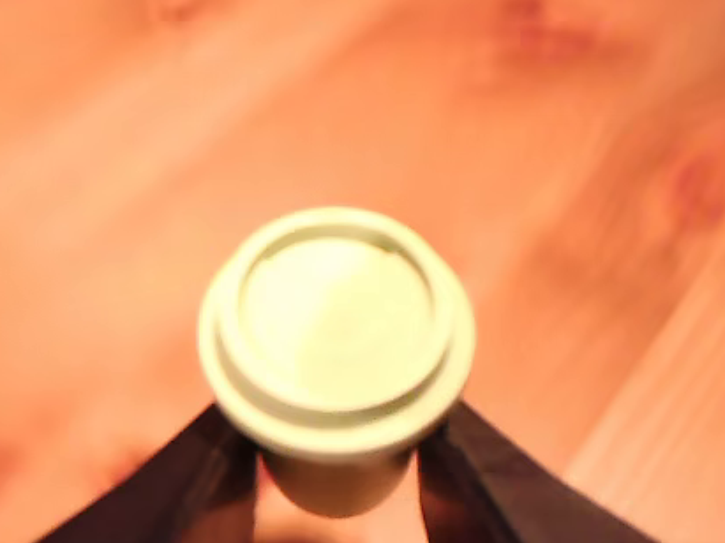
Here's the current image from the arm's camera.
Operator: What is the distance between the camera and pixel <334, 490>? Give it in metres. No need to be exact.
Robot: 0.12 m
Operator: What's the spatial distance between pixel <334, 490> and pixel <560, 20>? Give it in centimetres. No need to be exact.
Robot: 21 cm
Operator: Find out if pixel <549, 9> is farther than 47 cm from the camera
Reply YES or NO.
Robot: NO
